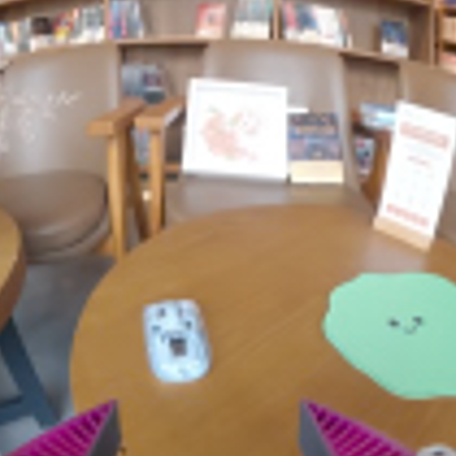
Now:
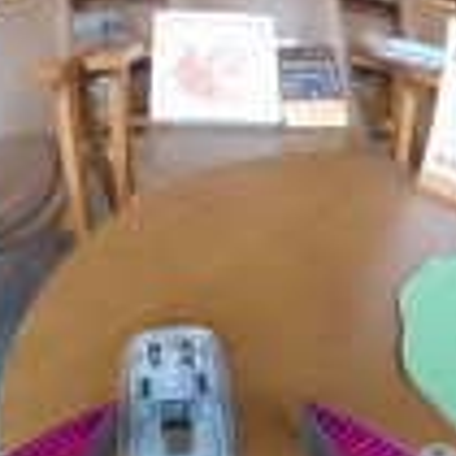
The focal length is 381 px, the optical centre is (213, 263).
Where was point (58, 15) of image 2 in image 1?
[109, 72]
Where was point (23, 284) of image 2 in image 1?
[61, 299]
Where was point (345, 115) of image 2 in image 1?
[342, 173]
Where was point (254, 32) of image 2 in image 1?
[270, 100]
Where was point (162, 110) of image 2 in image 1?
[192, 163]
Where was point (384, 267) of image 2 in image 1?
[326, 277]
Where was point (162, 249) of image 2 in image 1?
[184, 258]
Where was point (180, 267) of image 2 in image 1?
[194, 268]
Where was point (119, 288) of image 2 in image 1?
[156, 277]
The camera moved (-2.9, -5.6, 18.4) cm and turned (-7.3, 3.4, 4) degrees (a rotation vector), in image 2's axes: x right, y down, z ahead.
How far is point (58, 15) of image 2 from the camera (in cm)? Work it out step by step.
Match in image 1: (109, 72)
Lens distortion: too large to triangulate
Depth by eye ≈ 76.9 cm
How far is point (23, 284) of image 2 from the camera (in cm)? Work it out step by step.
Match in image 1: (61, 299)
Lens distortion: too large to triangulate
Depth by eye ≈ 109.7 cm
